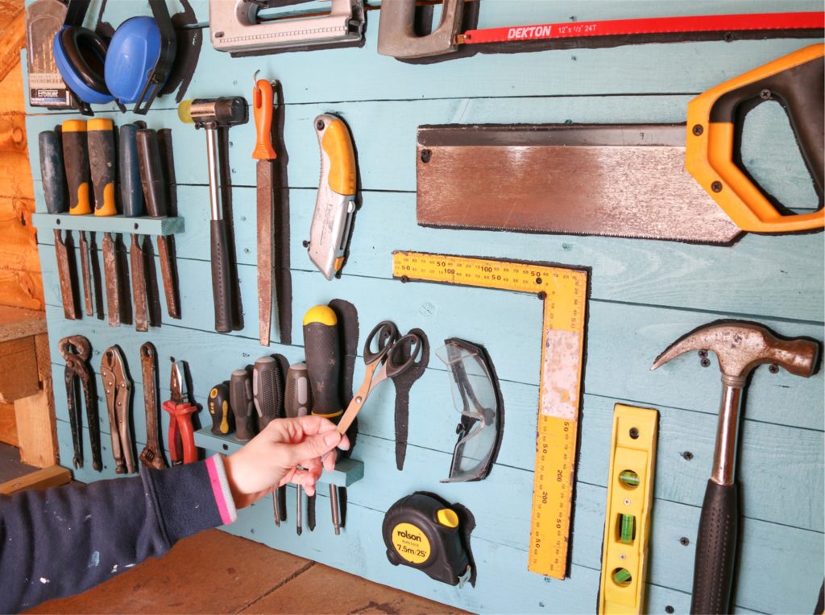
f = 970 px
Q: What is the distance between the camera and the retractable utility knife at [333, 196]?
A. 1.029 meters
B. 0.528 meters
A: A.
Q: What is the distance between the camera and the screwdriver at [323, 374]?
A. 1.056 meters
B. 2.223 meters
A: A.
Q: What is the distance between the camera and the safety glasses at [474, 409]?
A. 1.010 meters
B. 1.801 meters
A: A.
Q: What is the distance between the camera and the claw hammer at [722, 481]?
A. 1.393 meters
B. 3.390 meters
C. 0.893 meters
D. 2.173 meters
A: C.
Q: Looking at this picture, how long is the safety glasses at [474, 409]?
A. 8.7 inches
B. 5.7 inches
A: B.
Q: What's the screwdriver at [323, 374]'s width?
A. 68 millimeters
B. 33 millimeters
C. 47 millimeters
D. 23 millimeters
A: B.
